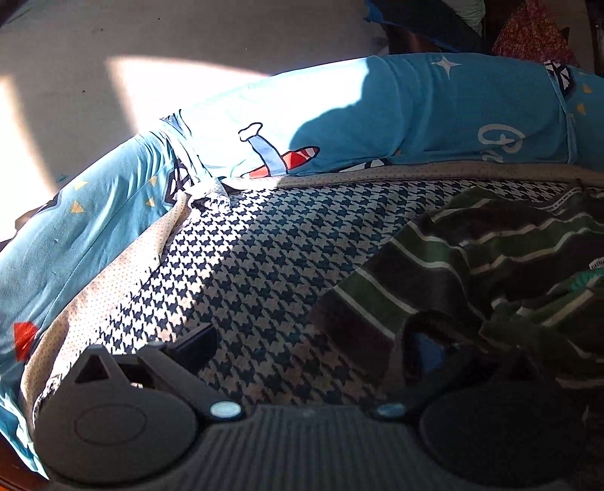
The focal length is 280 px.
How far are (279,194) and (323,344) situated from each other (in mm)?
262

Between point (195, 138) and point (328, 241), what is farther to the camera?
point (195, 138)

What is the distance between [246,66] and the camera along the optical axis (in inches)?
28.02

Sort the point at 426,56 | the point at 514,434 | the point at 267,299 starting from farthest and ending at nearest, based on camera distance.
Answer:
the point at 426,56 > the point at 267,299 > the point at 514,434

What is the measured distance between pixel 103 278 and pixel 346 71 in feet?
1.558

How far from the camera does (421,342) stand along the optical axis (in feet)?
0.339

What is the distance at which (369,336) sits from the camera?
0.212 meters

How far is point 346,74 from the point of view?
1.157ft

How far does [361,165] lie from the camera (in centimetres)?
39.0

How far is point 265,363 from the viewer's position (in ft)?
0.707

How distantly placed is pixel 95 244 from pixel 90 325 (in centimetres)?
12.2

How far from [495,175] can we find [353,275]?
25.9 cm

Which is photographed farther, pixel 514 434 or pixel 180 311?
pixel 180 311

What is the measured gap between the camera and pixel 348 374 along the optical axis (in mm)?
197

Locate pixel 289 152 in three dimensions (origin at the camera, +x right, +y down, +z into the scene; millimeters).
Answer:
(-31, -178, 440)

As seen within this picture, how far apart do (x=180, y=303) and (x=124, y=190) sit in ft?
0.802

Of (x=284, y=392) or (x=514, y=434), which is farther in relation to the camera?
(x=284, y=392)

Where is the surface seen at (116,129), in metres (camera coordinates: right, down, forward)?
(-0.451, -0.308, 0.492)

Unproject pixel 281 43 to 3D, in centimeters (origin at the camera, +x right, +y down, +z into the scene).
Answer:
(-9.8, -76.6, 77.3)

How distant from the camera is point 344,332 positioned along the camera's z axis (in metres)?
0.217

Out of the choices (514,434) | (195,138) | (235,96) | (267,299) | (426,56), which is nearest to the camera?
(514,434)

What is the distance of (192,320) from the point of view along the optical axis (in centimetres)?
26.6

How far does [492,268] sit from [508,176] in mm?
194
